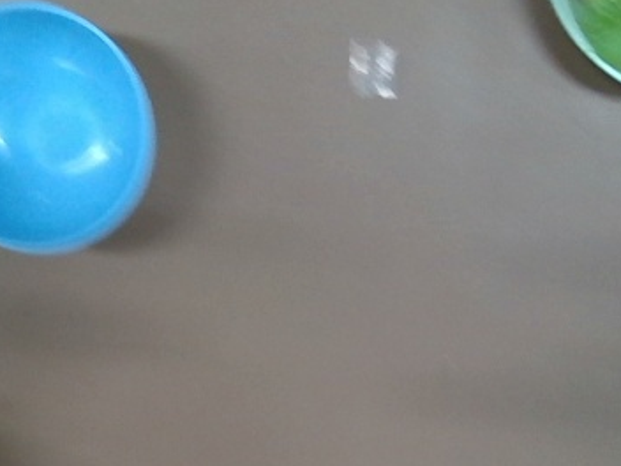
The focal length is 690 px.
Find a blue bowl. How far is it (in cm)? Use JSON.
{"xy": [30, 115], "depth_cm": 42.4}
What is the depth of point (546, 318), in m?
0.459
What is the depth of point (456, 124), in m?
0.426
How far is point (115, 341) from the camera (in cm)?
46.7
